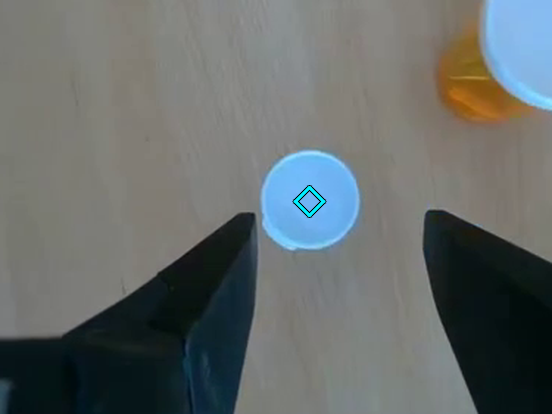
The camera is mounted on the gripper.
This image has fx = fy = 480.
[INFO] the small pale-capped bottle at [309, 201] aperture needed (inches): 1.0
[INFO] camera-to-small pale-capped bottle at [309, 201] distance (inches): 4.8
